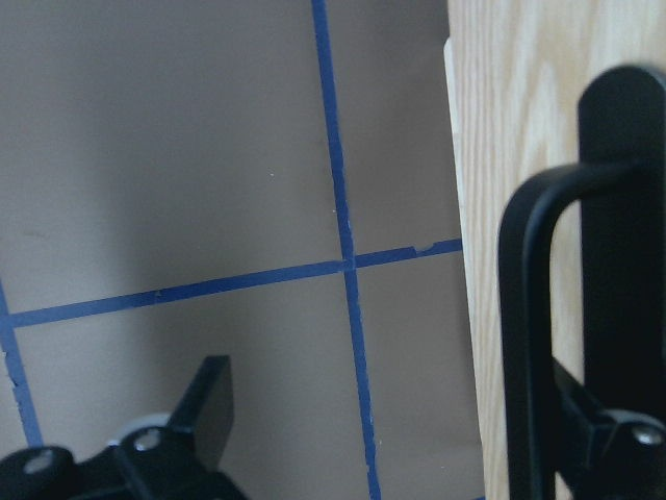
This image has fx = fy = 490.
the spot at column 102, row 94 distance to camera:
30 centimeters.
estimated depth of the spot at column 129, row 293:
33 centimeters.
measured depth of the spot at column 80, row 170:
31 centimeters.
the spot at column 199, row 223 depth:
33 centimeters.
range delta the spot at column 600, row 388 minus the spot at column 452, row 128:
-21 centimeters.
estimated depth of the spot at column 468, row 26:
23 centimeters.
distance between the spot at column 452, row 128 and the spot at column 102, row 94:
24 centimeters.
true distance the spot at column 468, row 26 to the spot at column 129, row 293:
26 centimeters.
